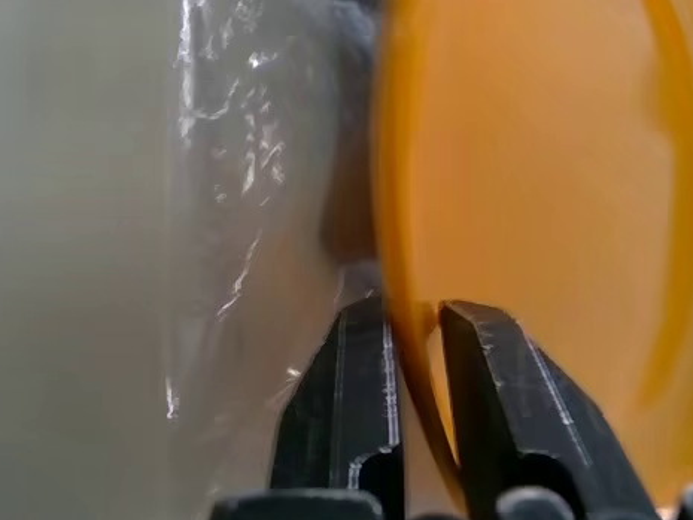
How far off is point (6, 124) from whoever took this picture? 11.0 centimeters
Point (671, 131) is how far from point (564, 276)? 8.5 centimeters
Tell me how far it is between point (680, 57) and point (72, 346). 20.4 centimeters
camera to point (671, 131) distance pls 19.2 centimeters
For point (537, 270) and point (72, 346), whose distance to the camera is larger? point (537, 270)
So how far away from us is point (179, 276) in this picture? 11.2 centimeters
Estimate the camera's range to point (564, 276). 14.5 centimeters
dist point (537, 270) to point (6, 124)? 11.3 centimeters
